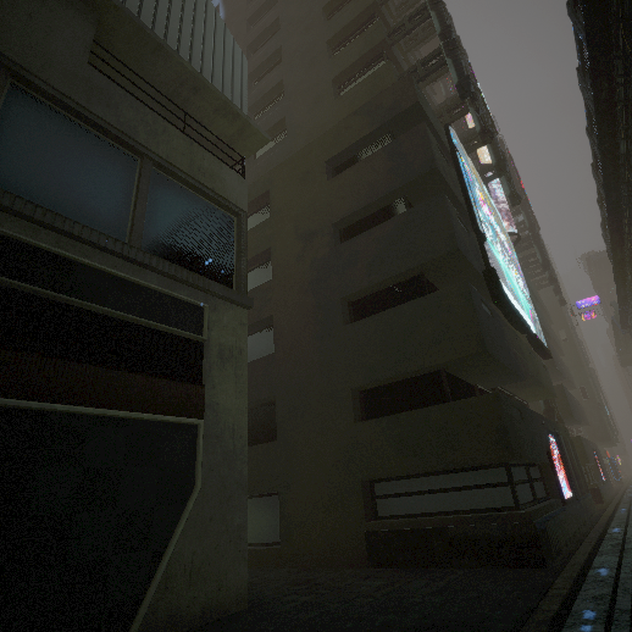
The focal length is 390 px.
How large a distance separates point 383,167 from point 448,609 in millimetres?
12023

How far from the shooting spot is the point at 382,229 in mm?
12386

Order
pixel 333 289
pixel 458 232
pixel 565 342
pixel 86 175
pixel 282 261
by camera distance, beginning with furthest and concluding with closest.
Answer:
pixel 565 342, pixel 282 261, pixel 333 289, pixel 458 232, pixel 86 175

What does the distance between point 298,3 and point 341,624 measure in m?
29.2

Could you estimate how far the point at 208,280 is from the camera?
8810mm

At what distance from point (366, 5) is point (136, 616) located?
2405 cm

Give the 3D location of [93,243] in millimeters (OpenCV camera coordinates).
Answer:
(-3839, -1260, 7030)

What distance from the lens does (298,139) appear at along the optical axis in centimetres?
1926

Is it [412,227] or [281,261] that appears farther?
[281,261]

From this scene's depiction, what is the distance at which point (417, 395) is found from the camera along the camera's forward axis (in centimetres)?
1051

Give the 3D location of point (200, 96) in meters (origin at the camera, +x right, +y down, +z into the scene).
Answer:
(-3.09, -5.92, 10.82)

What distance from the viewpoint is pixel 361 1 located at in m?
19.3

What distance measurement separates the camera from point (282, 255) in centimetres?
1516

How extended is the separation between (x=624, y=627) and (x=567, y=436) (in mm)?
14589

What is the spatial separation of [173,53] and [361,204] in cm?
665

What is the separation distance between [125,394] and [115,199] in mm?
3956

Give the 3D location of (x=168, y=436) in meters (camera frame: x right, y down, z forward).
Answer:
(-2.58, 2.12, 7.06)

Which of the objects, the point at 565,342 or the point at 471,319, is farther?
the point at 565,342

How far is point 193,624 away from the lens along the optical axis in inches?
247

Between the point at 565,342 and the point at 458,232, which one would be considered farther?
the point at 565,342

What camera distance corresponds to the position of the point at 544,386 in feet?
51.5

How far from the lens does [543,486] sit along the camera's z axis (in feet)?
36.4

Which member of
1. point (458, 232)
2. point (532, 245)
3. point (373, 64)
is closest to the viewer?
point (458, 232)
